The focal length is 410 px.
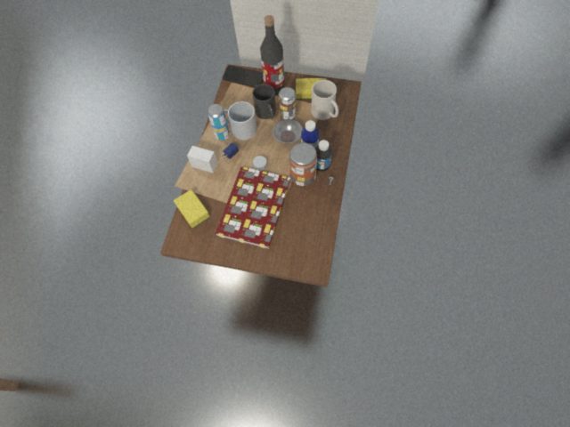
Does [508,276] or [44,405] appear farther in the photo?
[508,276]

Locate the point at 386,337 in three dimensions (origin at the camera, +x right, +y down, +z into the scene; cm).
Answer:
(43.4, 53.4, 177.4)

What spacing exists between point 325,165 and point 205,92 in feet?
4.401

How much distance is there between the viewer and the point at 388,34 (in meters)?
2.560

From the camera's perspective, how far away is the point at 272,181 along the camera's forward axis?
4.393 feet

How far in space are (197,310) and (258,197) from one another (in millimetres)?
788

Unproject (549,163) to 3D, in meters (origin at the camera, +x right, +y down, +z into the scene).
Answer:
(1.362, -0.259, 2.122)

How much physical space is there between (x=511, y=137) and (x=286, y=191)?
1.521 metres

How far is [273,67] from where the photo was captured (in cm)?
139.1

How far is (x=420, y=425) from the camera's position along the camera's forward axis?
5.331ft

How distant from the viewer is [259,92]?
4.753ft

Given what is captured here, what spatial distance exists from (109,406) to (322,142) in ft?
4.519

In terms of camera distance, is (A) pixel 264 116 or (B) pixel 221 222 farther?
(A) pixel 264 116

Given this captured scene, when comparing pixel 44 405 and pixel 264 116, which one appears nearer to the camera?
pixel 264 116

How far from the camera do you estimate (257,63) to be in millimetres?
1796

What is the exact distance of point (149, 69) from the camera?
2497 mm

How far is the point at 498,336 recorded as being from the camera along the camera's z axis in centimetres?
176.1

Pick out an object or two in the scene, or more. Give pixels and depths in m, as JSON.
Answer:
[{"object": "book", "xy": [253, 207], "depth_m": 1.301}, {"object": "bottle", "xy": [323, 156], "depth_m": 1.295}, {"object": "sponge", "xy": [191, 208], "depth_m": 1.282}]
